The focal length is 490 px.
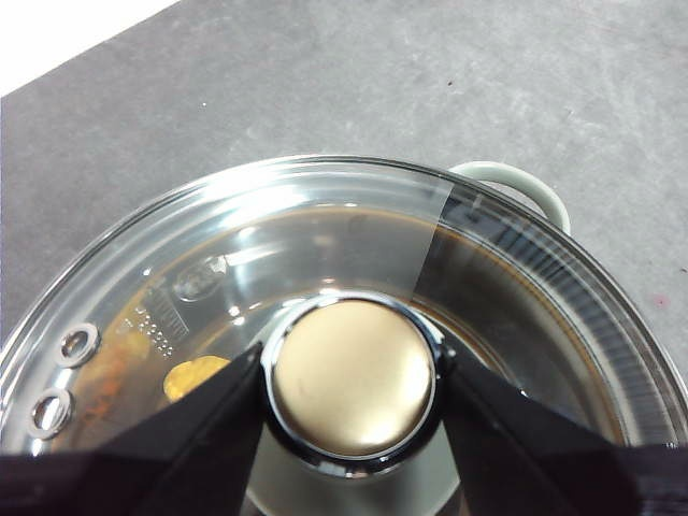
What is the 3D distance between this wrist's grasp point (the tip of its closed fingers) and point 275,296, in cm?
9.9

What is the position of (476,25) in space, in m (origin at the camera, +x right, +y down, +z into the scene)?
(0.132, -0.247, 0.519)

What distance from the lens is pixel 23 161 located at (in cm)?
40.0

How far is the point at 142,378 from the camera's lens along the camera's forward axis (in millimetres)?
197

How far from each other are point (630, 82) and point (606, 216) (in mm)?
176

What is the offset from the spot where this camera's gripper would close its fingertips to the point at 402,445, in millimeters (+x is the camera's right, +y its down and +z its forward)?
(11, 13, -27)

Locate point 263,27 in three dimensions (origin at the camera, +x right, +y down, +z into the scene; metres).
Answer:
(-0.091, -0.239, 0.506)

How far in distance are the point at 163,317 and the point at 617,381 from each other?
18.4cm

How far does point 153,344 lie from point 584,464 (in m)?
0.177

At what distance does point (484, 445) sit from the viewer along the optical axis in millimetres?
92

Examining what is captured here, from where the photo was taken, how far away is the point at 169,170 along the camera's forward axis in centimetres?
39.9

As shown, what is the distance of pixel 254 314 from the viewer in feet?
0.726

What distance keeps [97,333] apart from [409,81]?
1.242 ft

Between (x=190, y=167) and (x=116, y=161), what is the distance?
0.061 meters

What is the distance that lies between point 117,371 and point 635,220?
0.381 m

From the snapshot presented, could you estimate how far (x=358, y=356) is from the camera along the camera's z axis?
0.374ft

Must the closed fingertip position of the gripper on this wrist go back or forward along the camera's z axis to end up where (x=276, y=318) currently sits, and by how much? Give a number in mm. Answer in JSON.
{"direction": "forward", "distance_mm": 90}

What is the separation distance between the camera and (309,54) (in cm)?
48.4

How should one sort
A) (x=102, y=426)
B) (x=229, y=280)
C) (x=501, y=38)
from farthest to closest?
(x=501, y=38) → (x=229, y=280) → (x=102, y=426)

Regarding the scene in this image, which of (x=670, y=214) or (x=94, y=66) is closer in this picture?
(x=670, y=214)

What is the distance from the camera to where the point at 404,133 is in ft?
1.417

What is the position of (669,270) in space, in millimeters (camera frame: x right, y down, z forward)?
(237, 9, 367)

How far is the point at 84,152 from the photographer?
1.334 feet

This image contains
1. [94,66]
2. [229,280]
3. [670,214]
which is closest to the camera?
[229,280]

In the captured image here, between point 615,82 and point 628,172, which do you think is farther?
point 615,82

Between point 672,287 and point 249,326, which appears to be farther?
point 672,287

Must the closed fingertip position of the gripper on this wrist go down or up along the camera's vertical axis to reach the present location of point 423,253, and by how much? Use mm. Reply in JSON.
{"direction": "up", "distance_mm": 30}
